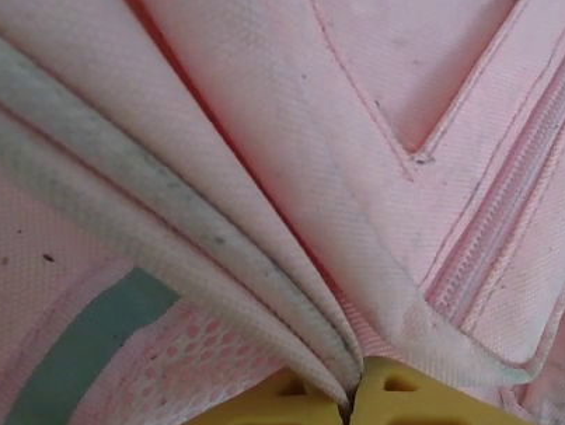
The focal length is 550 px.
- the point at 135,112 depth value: 6.6 cm
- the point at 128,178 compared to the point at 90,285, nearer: the point at 128,178
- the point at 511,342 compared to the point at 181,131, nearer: the point at 181,131
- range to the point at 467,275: 10.6 cm
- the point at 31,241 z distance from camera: 8.6 cm
